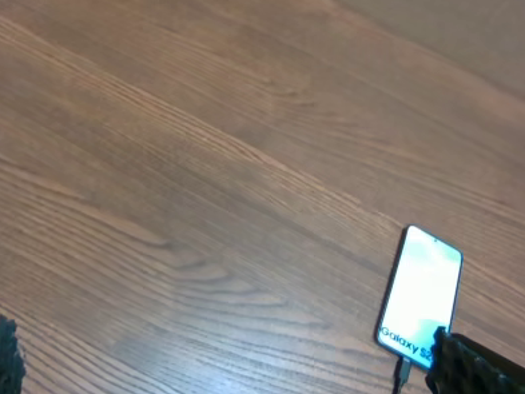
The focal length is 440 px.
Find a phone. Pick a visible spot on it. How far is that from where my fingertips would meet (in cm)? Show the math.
Where the fingertips would meet: at (225, 350), depth ~ 9.5 cm
Phone: at (429, 265), depth ~ 49.9 cm
Ahead = object depth - fingertip depth = 49.9 - 9.5 = 40.4 cm
Right of the fingertips ~ 23.1 cm
Down from the fingertips ~ 4.5 cm
Distance = sqrt(ahead**2 + right**2 + down**2) = sqrt(40.4**2 + 23.1**2 + 4.5**2) = 46.8 cm
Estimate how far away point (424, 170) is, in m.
0.584
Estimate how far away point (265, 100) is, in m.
0.572
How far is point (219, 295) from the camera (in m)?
0.427
